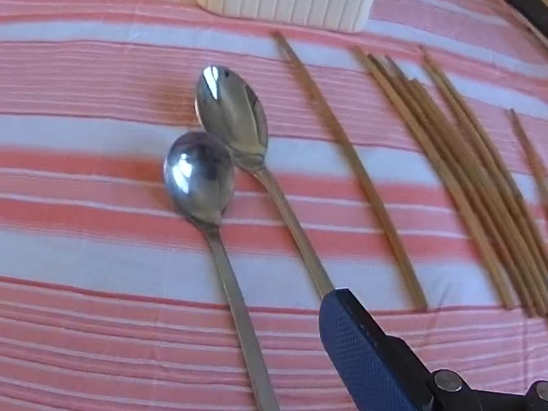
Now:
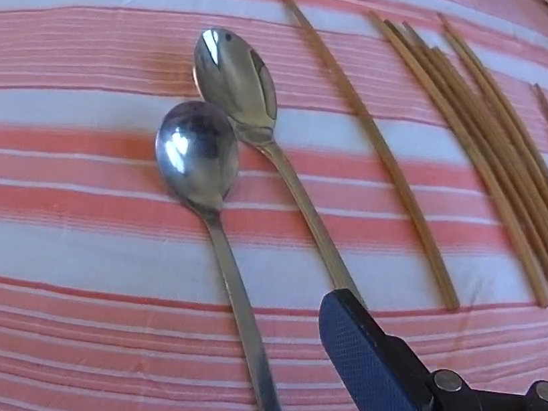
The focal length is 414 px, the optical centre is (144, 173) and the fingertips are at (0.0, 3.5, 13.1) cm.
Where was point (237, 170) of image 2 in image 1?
[233, 191]
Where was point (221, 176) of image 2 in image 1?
[219, 196]
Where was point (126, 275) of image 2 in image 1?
[138, 279]
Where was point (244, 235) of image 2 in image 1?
[239, 246]
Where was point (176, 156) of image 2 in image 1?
[182, 179]
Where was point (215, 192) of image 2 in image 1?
[214, 209]
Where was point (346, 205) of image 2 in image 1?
[327, 221]
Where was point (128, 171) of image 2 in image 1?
[138, 190]
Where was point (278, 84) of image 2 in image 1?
[269, 115]
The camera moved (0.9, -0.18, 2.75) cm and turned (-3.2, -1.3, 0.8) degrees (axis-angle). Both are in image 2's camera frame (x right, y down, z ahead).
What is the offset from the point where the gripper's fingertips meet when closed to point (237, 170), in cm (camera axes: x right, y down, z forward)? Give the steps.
Match in image 1: (233, 191)
Lens distortion: small
With the camera's turn undone = (233, 191) rotated by (3.2, 1.3, -0.8) degrees = (243, 167)
Disparity in x = 243 - 237 = 6 px, too small to triangulate
Estimated depth ≈ 16.7 cm
Right of the camera = (x - centre x) * depth / focal length = (237 - 144) * 16.7 / 414 = 3.8 cm
Down from the camera = (y - centre y) * depth / focal length = (170 - 173) * 16.7 / 414 = -0.1 cm
From the fingertips = (right, down, depth) - fingertips = (3.8, -0.1, 16.7) - (0.0, 3.5, 13.1) = (3.8, -3.6, 3.6) cm
Between the fingers? no
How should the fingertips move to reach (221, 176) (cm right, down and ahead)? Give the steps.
Match in image 1: (219, 196)
Lens distortion: small
With the camera's turn undone = (219, 196) rotated by (3.2, 1.3, -0.8) degrees = (229, 172)
Disparity in x = 229 - 221 = 8 px, too small to triangulate
Estimated depth ≈ 16.3 cm
Right of the camera = (x - centre x) * depth / focal length = (221 - 144) * 16.3 / 414 = 3.0 cm
Down from the camera = (y - centre y) * depth / focal length = (176 - 173) * 16.3 / 414 = 0.1 cm
From the fingertips = (right, down, depth) - fingertips = (3.0, 0.1, 16.3) - (0.0, 3.5, 13.1) = (3.0, -3.4, 3.2) cm
Between the fingers? no
